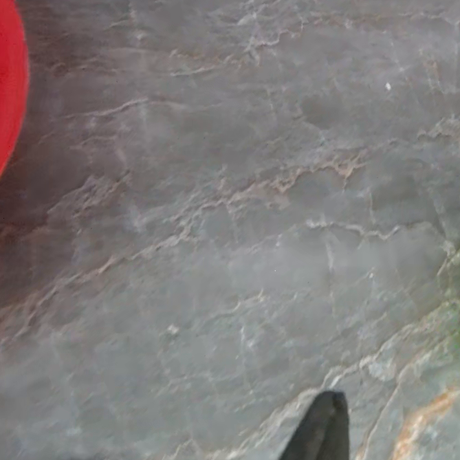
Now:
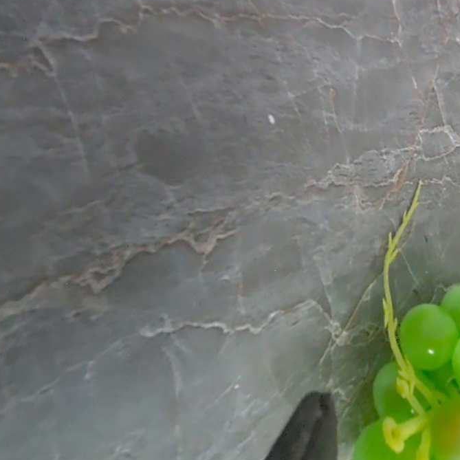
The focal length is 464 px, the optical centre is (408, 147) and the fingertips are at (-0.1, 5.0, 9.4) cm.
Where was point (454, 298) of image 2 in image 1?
out of view
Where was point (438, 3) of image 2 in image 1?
out of view
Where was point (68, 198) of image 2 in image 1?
[265, 135]
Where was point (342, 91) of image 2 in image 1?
[444, 63]
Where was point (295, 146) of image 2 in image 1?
[407, 105]
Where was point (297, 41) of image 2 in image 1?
[405, 31]
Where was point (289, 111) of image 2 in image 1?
[401, 80]
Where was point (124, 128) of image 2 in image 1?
[294, 94]
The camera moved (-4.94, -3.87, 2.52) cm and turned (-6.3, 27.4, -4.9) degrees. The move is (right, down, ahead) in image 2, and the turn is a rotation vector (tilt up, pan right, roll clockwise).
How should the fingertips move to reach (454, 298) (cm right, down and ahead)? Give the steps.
Match in image 1: out of view, so can't triangulate
Estimated depth ≈ 15.8 cm
Right of the camera ≈ 1.6 cm
Down from the camera ≈ 4.8 cm
Offset = (right, down, depth) − fingertips = (1.6, 4.8, 15.8) − (-0.1, 5.0, 9.4) = (1.7, -0.2, 6.4) cm
Between the fingers? no
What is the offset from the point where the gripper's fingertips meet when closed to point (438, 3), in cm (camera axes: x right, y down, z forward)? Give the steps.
Match in image 1: out of view, so can't triangulate
Estimated depth ≈ 18.0 cm
Right of the camera ≈ 1.2 cm
Down from the camera ≈ -5.2 cm
Offset = (right, down, depth) − fingertips = (1.2, -5.2, 18.0) − (-0.1, 5.0, 9.4) = (1.3, -10.2, 8.6) cm
Between the fingers? no
